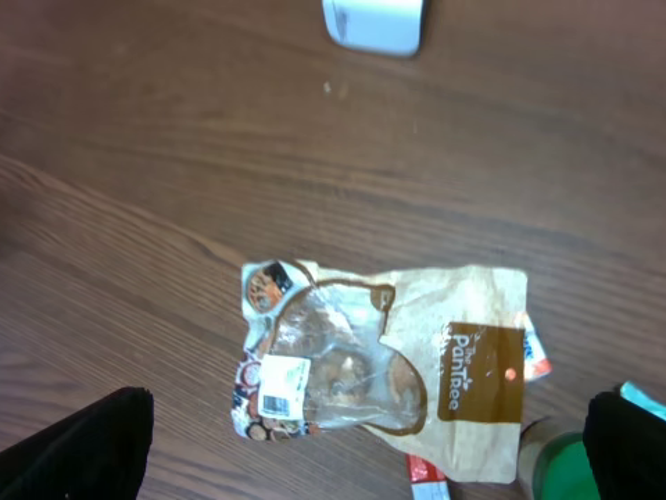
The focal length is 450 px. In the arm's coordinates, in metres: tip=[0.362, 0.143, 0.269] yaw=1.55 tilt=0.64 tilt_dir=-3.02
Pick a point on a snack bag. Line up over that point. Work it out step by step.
Snack bag: at (383, 352)
Going straight down, the gripper lands at: (407, 363)
Error right in the picture ≈ -0.018 m
Error up in the picture ≈ 0.008 m
Picture right, in the arm's axes = (cos(yaw), sin(yaw)) = (cos(1.55), sin(1.55)) = (0.021, 1.000)
Picture up, in the arm's axes = (-sin(yaw), cos(yaw)) = (-1.000, 0.021)
Move = error right * picture right + error up * picture up = -0.018 * (0.021, 1.000) + 0.008 * (-1.000, 0.021) = (-0.008, -0.018) m
Target = tip + move = (0.362, 0.143) + (-0.008, -0.018) = (0.354, 0.125) m
Length of the move = sqrt((-0.008)^2 + (-0.018)^2) = 0.01970 m
Lined up to begin with (within 0.02 m)? 0.01970 < 0.02, so yes
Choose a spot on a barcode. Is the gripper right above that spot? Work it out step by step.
Barcode: at (275, 404)
Going straight down, the gripper lands at: (407, 363)
Error right in the picture ≈ -0.101 m
Error up in the picture ≈ -0.033 m
Picture right, in the arm's axes = (cos(yaw), sin(yaw)) = (cos(1.55), sin(1.55)) = (0.021, 1.000)
Picture up, in the arm's axes = (-sin(yaw), cos(yaw)) = (-1.000, 0.021)
Move = error right * picture right + error up * picture up = -0.101 * (0.021, 1.000) + (-0.033) * (-1.000, 0.021) = (0.031, -0.102) m
Target = tip + move = (0.362, 0.143) + (0.031, -0.102) = (0.393, 0.041) m
Length of the move = sqrt(0.031^2 + (-0.102)^2) = 0.107 m
Lined up (within 0.02 m)? 0.107 >= 0.02, so no
